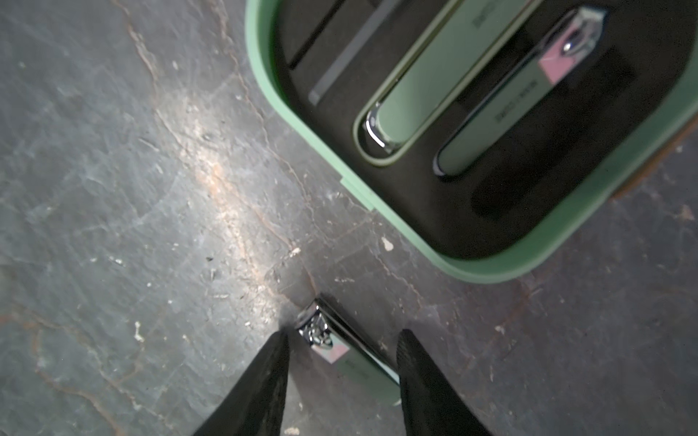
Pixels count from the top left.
Input: distance camera the loose clipper at pixel <340, 355>
Answer in a sentence.
Output: The loose clipper at pixel <340, 355> appears at a camera distance of 9.6 cm.
Input: How far is pixel <360, 70> from where the picture was taken? Answer in a sentence.
Output: Seen from the camera, pixel <360, 70> lies at a depth of 8.0 cm.
Input: Tell me how far into the scene pixel <542, 264> sits, measured from the camera. Answer in a sentence.
Output: In this image, the depth of pixel <542, 264> is roughly 9.5 cm.
Input: How far does pixel <276, 386> sit from the loose clipper at pixel <340, 355>? Answer in a sentence.
Output: The loose clipper at pixel <340, 355> and pixel <276, 386> are 2.6 cm apart.
Input: How far away from the viewer does pixel <273, 160> sit? Answer in a sentence.
Output: Pixel <273, 160> sits 8.6 cm from the camera.
